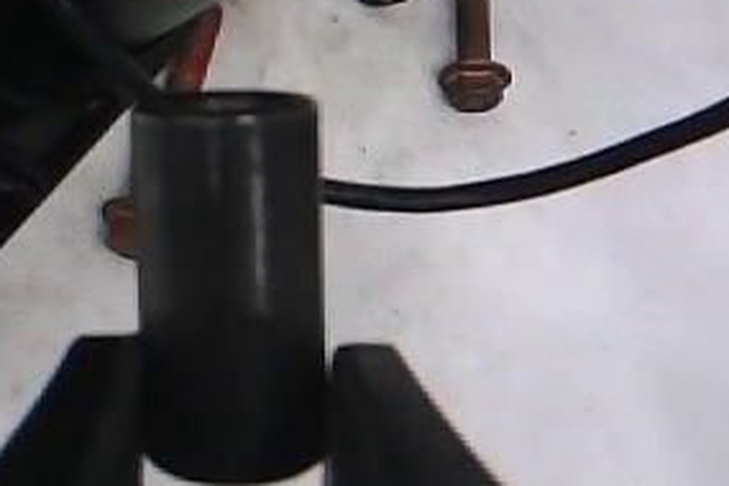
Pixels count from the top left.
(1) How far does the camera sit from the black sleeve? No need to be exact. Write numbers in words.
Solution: Four inches
